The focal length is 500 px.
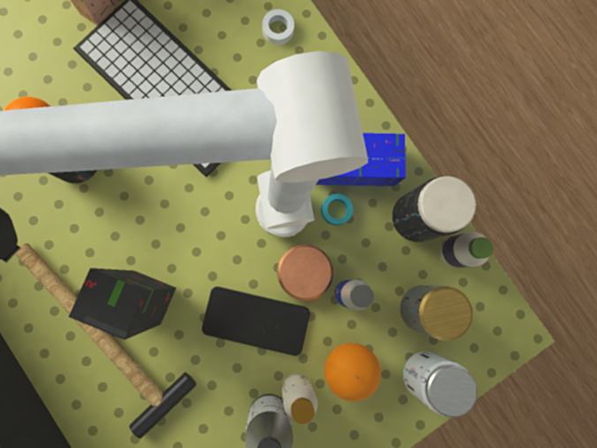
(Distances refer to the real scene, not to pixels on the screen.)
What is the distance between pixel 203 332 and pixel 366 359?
248mm

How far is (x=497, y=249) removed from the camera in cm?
157.9

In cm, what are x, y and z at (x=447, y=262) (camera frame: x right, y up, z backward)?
(23.3, -6.1, -79.8)

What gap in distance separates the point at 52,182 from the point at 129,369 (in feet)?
1.041

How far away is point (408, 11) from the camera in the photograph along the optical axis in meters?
1.646

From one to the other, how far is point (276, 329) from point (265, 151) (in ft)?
1.589

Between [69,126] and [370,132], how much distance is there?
55.7 cm

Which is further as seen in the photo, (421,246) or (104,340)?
(421,246)

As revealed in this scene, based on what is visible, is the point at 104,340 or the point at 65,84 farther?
the point at 65,84

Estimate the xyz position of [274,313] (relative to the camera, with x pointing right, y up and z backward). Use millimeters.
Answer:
(-37, -138, -779)

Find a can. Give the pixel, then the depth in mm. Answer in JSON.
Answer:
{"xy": [436, 311], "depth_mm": 692}

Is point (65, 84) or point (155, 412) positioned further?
point (65, 84)

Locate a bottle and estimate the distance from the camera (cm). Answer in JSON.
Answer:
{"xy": [298, 398], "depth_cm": 65.3}

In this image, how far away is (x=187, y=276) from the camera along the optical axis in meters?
0.785

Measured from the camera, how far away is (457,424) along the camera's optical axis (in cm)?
151.4

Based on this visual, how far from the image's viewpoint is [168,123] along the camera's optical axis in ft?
1.119

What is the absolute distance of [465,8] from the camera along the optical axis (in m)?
1.659

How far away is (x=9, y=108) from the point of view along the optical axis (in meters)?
0.729

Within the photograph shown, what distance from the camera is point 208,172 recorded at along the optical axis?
0.791 meters
